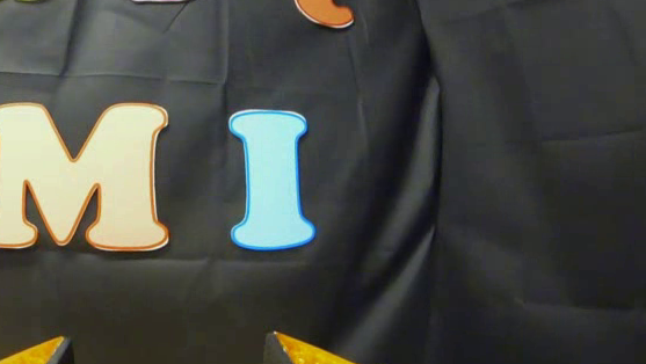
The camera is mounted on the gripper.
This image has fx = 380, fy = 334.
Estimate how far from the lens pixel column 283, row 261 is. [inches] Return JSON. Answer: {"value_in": 28.4}
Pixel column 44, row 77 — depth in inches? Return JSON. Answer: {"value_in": 21.8}
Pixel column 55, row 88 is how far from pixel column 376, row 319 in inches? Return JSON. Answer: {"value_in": 35.2}
